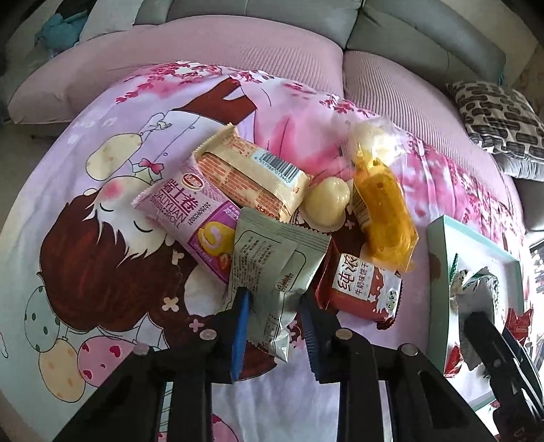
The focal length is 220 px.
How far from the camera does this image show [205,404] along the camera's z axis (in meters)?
0.044

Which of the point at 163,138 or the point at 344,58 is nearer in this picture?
the point at 163,138

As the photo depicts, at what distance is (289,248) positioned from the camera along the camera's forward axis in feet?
0.390

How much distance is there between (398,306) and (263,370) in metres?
0.116

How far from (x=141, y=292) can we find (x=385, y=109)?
1.571 feet

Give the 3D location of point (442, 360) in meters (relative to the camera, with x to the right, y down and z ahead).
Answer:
(0.154, 0.120, 0.122)

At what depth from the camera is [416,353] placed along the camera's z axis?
58mm

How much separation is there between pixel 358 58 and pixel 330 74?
0.308 m

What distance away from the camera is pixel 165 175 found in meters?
0.177

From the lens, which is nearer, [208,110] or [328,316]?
[328,316]

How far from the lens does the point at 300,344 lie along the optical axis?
14.4cm

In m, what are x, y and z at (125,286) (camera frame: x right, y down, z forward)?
(-0.112, 0.048, 0.137)

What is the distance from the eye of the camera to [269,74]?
0.304 m

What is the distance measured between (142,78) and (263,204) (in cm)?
30.8

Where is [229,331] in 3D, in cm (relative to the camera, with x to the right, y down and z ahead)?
(-1.7, 4.4, 8.1)

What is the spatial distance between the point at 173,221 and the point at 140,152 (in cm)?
10.1

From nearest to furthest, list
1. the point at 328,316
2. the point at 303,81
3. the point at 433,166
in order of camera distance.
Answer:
the point at 328,316 < the point at 433,166 < the point at 303,81

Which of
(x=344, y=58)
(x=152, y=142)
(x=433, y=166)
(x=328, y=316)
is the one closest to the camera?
(x=328, y=316)

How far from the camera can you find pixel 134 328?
125mm

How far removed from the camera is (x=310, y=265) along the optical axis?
4.43 inches

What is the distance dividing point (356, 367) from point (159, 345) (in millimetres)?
134

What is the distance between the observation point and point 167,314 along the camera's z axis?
0.137 meters
